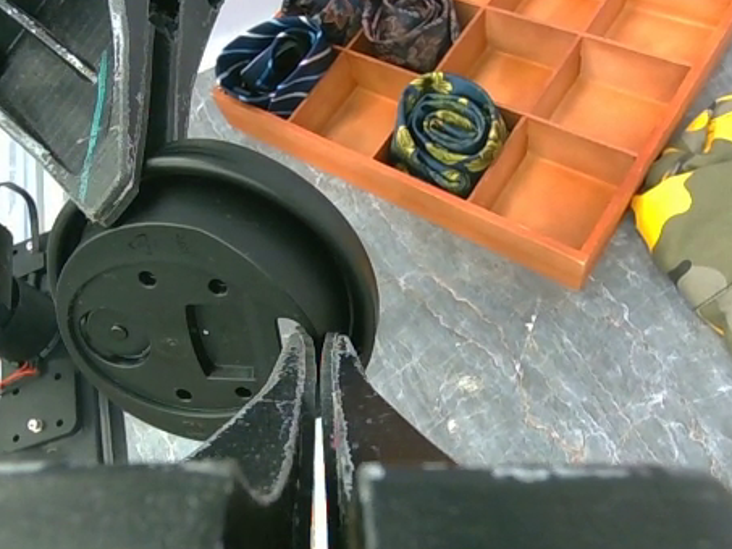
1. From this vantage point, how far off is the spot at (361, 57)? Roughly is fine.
52 cm
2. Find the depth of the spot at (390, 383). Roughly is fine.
45 cm
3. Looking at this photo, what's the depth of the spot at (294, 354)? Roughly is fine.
13 cm
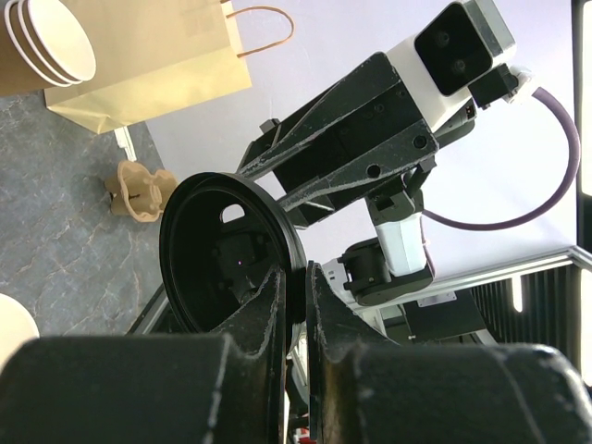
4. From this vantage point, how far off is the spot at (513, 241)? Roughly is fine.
93 cm
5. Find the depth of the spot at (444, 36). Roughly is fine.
21 cm
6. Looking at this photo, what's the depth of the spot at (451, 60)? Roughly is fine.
21 cm
